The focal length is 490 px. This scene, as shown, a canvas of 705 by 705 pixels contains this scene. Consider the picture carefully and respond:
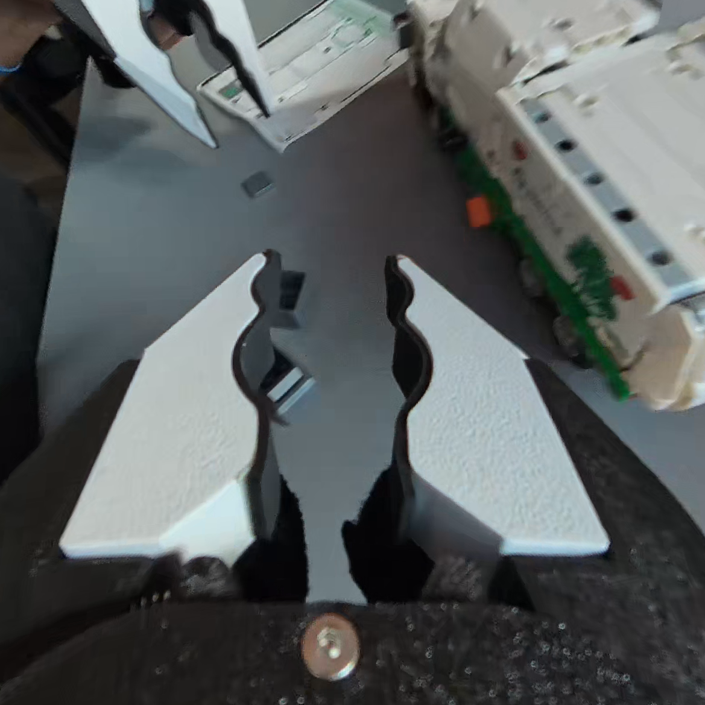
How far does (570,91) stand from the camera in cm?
16.3

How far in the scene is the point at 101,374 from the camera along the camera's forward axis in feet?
0.850

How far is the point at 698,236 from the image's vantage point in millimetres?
131

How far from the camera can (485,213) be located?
23.3cm

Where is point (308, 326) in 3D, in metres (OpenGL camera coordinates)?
(-0.023, 0.015, -0.248)

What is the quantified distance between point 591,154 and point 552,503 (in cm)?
12.4

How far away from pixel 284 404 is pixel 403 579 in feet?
0.268

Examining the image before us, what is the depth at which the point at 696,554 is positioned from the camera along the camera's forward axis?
0.215ft

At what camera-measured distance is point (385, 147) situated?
291mm

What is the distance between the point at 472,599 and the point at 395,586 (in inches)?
5.61

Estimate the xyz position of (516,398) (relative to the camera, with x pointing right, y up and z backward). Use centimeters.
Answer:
(2.8, -0.7, -8.7)

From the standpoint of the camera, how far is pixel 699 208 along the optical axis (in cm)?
13.4

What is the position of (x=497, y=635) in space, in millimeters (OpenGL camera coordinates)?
(15, -29, -54)

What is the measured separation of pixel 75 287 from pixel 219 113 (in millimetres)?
160

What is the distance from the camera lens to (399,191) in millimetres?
274

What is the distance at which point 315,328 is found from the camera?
247 mm
